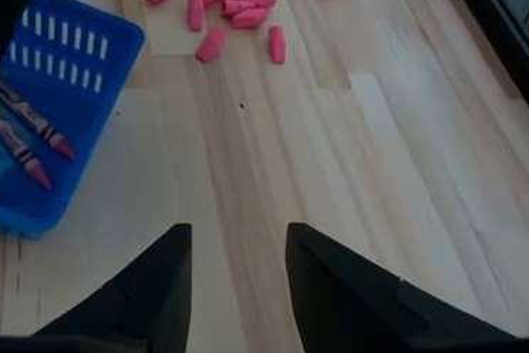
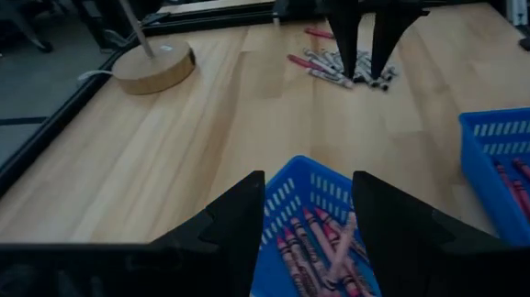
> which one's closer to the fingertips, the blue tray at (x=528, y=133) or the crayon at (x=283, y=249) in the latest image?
crayon
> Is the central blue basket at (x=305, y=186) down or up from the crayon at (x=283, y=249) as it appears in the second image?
up
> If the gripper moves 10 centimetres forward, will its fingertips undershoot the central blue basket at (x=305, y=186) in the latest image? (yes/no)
yes
